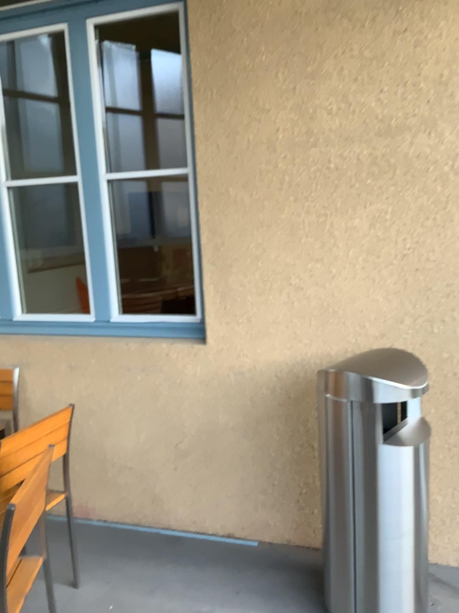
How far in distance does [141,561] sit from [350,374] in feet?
4.82

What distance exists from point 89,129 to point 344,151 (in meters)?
1.32

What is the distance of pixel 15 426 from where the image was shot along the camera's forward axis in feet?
10.6

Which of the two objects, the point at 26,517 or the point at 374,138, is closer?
the point at 26,517

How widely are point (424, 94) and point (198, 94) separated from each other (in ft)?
3.16

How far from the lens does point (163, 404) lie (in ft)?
9.69

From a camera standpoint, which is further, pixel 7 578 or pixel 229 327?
pixel 229 327

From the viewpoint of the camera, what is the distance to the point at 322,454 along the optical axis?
231cm

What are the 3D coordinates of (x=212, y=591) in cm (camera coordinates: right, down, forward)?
(-7, 123, 252)

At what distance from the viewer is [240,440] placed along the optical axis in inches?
112

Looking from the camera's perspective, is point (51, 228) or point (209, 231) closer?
point (209, 231)

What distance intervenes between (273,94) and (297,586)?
2.12 metres

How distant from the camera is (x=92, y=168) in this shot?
9.93 feet

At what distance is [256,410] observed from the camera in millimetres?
2802

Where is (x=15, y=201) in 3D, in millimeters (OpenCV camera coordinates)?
(-1677, -820, 4602)

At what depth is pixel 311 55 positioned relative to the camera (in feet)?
8.05

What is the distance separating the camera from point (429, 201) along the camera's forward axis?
240 cm

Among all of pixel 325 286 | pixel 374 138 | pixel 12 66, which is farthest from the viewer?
pixel 12 66

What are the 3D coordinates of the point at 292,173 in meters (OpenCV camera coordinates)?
(0.27, -0.57, 2.56)

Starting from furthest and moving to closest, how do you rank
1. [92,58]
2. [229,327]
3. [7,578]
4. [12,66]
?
[12,66], [92,58], [229,327], [7,578]

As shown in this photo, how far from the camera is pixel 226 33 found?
2.55 meters

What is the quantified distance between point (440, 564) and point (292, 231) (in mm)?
1624

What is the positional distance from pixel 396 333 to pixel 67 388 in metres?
1.71
